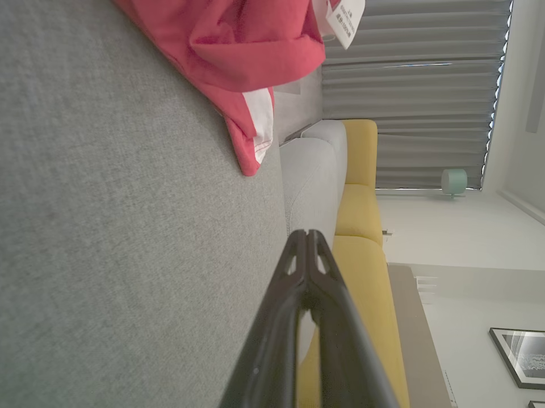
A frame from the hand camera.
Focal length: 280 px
Work out how far the surface at (x=323, y=162) is from the camera's viewpoint. A rough figure will do.
approximately 1.2 metres
How far away does the surface at (x=430, y=45) sit from the point where this was shot? A rough figure will do.
approximately 3.0 metres
which is deeper the surface at (x=479, y=90) or the surface at (x=124, y=39)
the surface at (x=479, y=90)
distance from the surface at (x=538, y=162) to the surface at (x=421, y=113)? A rough figure will do.
approximately 1.3 metres
Where along the depth axis is the surface at (x=421, y=113), counting from the camera? A rough figure will do.
approximately 3.2 metres
Is it the case that the surface at (x=538, y=162) lies farther from the camera than the surface at (x=118, y=16)?
yes
